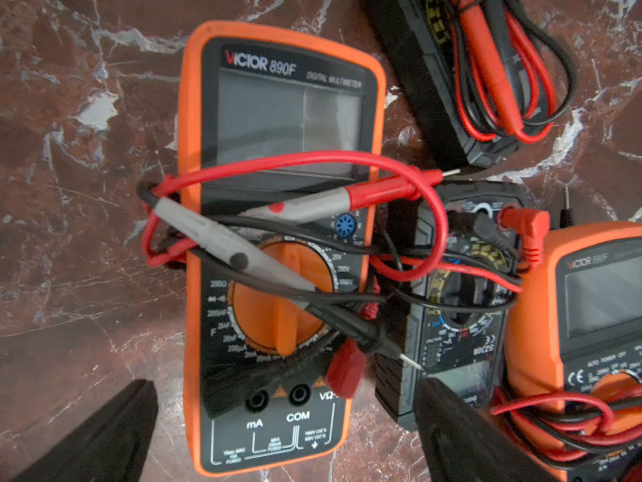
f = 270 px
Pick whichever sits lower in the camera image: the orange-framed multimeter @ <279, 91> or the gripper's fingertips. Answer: the gripper's fingertips
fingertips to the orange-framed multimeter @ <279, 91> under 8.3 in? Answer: yes
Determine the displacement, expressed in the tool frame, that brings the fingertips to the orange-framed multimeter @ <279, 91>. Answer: left by 0.1 in; up by 3.5 in; forward by 1.9 in
